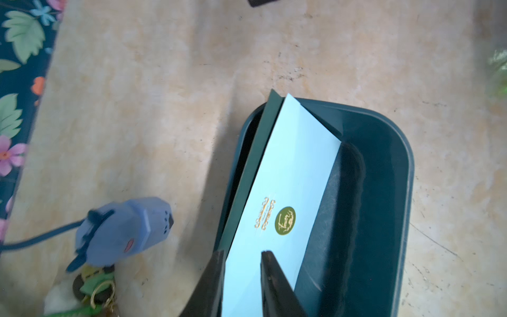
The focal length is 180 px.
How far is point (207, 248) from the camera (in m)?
0.24
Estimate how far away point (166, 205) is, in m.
0.25
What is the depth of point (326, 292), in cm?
21.4
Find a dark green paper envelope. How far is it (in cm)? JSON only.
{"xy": [275, 100], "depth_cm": 16.5}
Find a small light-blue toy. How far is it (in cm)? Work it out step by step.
Position in the image: (122, 228)
Opposite edges: (81, 220), (100, 267)
Size in the image = √((100 - 81)² + (267 - 220)²) = 51 px
True size ≈ 4.6 cm
Distance from the camera = focal length × true size / size in the image = 180 × 4.6 / 51 = 16.2 cm
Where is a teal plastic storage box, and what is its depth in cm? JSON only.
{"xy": [351, 273], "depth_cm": 20.7}
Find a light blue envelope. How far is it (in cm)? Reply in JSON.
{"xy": [301, 148], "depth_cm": 18.8}
